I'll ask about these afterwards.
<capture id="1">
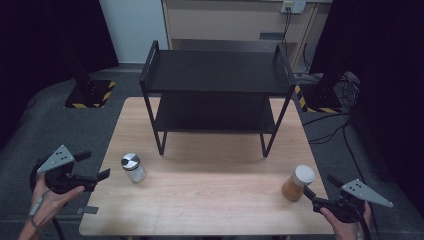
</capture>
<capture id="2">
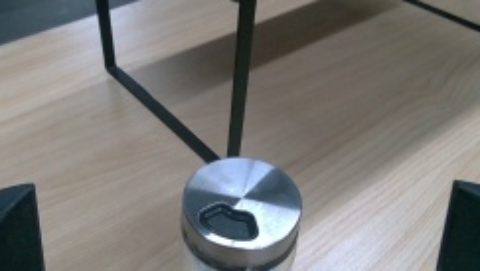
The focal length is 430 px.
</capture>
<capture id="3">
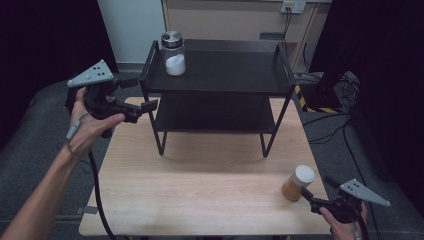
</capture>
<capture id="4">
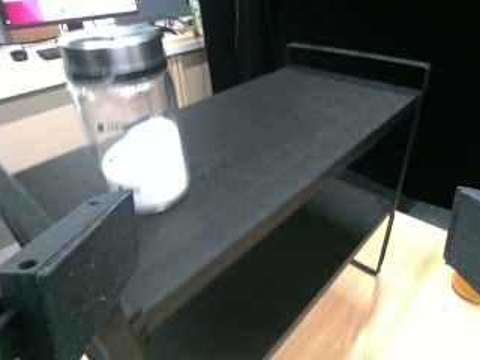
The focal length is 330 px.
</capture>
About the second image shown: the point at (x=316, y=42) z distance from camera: 0.687 m.
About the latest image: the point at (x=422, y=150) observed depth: 1.043 m.
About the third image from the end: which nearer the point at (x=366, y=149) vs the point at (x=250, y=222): The point at (x=250, y=222).
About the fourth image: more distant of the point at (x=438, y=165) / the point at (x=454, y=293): The point at (x=438, y=165).
